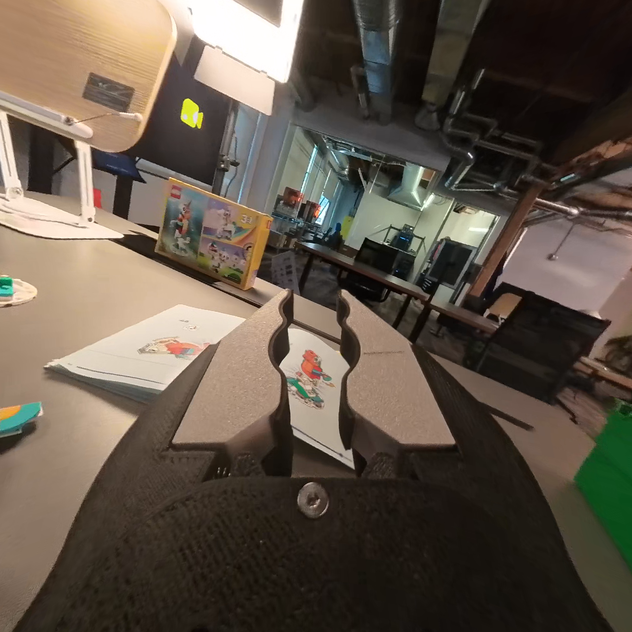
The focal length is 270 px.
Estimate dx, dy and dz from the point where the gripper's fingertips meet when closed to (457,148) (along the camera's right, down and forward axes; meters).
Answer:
(2.143, -2.530, 3.875)

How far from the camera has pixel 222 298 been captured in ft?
1.399

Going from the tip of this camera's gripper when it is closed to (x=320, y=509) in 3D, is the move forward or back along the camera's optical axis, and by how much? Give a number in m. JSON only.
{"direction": "back", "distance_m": 0.102}

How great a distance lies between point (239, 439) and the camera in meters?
0.065

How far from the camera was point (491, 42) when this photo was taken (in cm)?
287.5

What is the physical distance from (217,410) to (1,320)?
0.886 ft

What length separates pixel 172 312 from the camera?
323 mm

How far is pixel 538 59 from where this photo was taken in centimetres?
283.2

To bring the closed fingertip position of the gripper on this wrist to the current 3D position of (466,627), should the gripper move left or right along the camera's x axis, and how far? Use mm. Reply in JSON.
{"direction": "right", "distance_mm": 21}

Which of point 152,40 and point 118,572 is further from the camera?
point 152,40

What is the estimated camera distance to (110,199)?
2.659 metres

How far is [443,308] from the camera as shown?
2.013m

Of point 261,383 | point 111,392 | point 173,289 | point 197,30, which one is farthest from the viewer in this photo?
point 197,30

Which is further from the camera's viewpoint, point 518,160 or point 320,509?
point 518,160

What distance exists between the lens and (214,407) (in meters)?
0.073

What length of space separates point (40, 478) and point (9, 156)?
62.2cm

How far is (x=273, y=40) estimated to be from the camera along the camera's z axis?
0.459 m

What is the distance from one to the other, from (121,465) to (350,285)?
3.047 metres

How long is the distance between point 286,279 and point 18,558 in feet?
8.057

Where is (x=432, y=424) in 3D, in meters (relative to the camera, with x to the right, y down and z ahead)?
(0.030, 0.028, 0.068)

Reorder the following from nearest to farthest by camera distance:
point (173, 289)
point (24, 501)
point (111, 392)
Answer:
point (24, 501)
point (111, 392)
point (173, 289)

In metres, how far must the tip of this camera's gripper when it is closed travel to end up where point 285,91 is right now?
5.892

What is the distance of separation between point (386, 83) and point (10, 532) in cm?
453.8

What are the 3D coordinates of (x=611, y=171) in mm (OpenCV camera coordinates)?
(3404, -1659, 3055)

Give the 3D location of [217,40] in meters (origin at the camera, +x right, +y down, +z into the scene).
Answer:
(-0.212, -0.588, 0.567)

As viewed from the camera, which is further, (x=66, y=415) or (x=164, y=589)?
(x=66, y=415)

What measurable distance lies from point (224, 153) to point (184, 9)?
242mm
